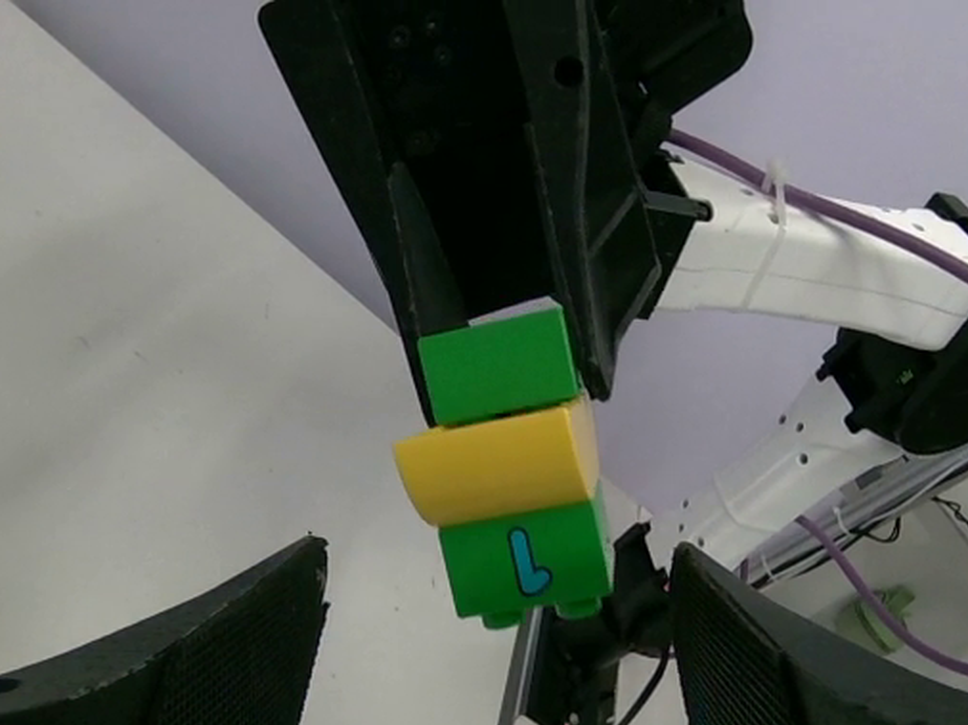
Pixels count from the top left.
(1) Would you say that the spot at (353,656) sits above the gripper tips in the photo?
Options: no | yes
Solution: no
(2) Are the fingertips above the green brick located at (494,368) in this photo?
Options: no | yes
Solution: no
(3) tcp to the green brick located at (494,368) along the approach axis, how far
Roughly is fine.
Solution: 4 cm
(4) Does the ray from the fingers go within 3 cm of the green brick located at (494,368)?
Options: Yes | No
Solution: Yes
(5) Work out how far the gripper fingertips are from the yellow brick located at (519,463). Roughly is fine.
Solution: 2 cm
